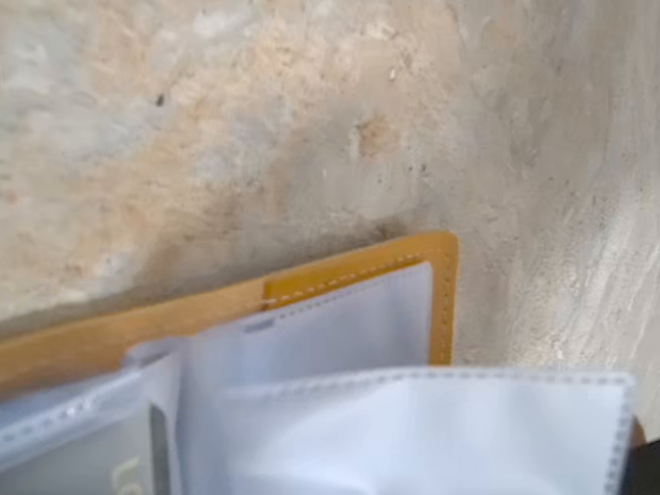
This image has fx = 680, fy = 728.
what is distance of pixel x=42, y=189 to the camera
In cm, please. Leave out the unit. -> 7.3
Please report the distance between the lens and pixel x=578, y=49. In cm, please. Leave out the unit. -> 19.9
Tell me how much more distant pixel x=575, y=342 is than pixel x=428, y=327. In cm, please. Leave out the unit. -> 9.8
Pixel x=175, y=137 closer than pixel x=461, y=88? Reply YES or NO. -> YES.
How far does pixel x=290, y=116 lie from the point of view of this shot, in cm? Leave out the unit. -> 10.4
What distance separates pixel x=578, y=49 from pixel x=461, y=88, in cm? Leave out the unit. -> 7.1
